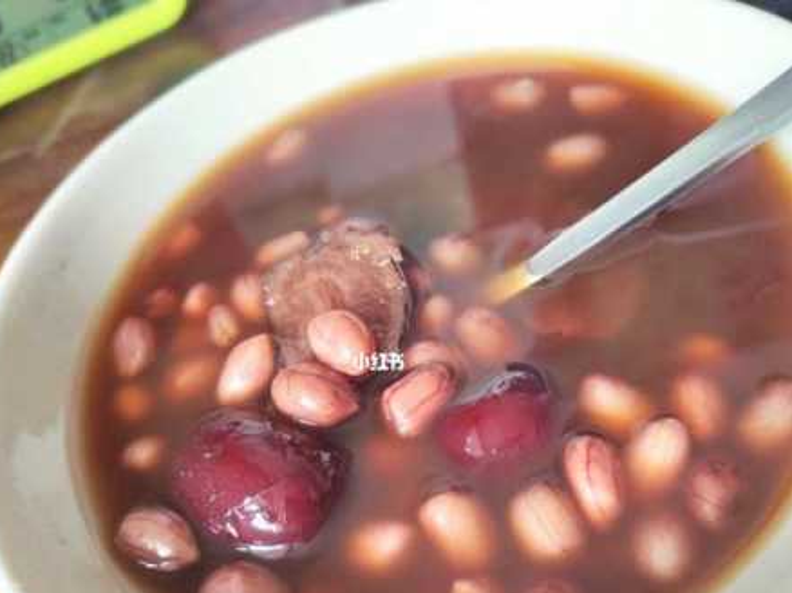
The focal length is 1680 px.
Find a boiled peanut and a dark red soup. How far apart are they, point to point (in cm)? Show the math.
Boiled peanut: at (595, 480), depth ~ 26.6 cm
Dark red soup: at (443, 400), depth ~ 28.1 cm
Difference in the image plane ~ 2.6 cm
Depth difference = 28.1 - 26.6 = 1.5 cm
Distance = sqrt(difference in the image plane**2 + depth difference**2) = sqrt(2.6**2 + 1.5**2) = 3.0 cm
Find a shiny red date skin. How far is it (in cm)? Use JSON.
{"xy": [255, 483], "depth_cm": 26.8}
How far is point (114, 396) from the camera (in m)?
0.298
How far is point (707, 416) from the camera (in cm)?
27.2
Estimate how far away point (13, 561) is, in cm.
25.7
